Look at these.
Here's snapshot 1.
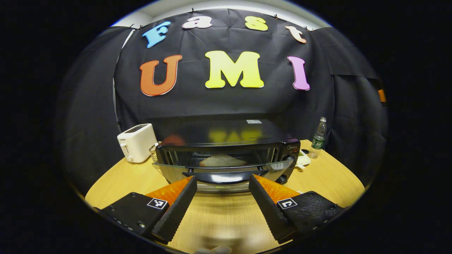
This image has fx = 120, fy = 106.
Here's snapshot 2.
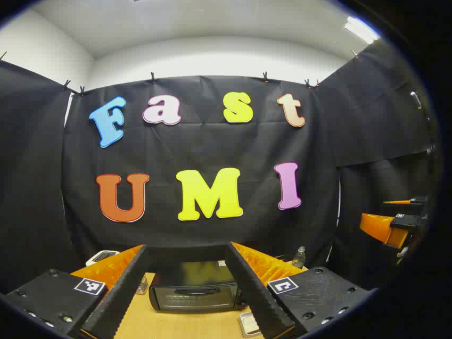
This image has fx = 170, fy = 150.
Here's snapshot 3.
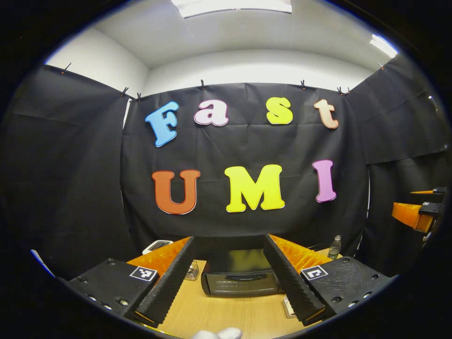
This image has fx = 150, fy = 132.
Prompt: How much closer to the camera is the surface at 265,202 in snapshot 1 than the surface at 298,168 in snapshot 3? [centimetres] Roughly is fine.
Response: 72 centimetres

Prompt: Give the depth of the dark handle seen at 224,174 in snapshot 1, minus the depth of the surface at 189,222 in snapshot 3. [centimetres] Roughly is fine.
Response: -62 centimetres

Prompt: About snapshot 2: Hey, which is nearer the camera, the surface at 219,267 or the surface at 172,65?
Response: the surface at 219,267

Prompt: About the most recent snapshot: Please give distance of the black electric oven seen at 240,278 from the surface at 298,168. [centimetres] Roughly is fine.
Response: approx. 71 centimetres

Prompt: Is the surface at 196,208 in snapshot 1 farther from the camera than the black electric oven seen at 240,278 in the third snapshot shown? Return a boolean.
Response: false

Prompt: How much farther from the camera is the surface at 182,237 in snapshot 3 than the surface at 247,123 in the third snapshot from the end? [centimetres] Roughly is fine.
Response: 41 centimetres

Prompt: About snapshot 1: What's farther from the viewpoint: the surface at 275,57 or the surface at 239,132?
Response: the surface at 275,57

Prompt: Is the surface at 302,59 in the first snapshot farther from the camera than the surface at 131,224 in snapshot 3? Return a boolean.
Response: false

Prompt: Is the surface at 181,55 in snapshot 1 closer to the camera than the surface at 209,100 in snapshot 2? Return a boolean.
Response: true

